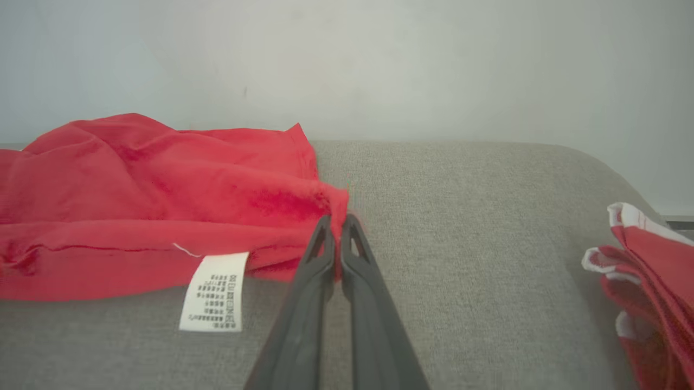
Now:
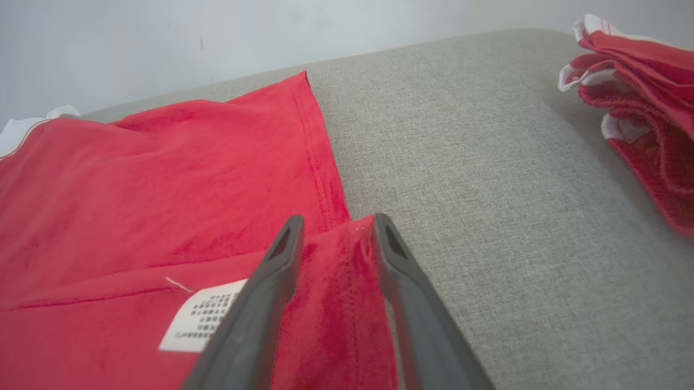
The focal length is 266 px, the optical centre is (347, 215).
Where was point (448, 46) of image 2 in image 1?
[481, 162]
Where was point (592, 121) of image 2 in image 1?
[608, 301]
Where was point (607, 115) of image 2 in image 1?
[624, 311]
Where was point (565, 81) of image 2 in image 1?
[589, 260]
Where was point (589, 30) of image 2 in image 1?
[624, 222]
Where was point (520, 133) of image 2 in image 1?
[535, 304]
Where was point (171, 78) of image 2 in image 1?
[210, 116]
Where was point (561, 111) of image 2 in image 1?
[580, 282]
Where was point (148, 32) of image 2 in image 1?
[197, 74]
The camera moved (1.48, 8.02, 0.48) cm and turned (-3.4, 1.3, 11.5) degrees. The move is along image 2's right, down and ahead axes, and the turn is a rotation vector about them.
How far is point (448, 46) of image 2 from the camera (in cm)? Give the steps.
Same point in image 1: (481, 162)
Lens distortion: small
Corrected for the turn = (481, 162) rotated by (3.4, -1.3, -11.5) degrees = (461, 121)
Disparity in y = 121 - 46 = 75 px
Pixels from centre = 121 - 215 = -94 px
Depth = (focal length * move down - pixels from centre * move ahead) / disparity = (266 * 8.02 - (-94) * 0.48) / 75 = (2133.32 - (-45.12)) / 75 = 2178.44 / 75 = 29.0 cm
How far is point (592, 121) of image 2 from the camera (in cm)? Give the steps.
Same point in image 1: (608, 301)
Lens distortion: too large to triangulate
Depth: about 18.2 cm
